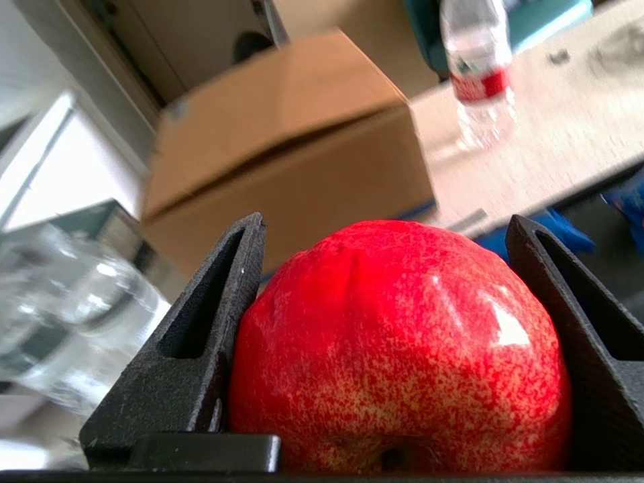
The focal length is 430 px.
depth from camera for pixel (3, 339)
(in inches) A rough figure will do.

16 inches

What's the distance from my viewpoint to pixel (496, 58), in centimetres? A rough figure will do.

43 centimetres

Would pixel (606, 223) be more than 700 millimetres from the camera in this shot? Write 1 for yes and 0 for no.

0

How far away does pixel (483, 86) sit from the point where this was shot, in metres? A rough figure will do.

0.46 metres

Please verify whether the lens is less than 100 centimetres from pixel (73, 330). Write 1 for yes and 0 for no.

1

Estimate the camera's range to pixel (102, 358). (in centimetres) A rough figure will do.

45 centimetres

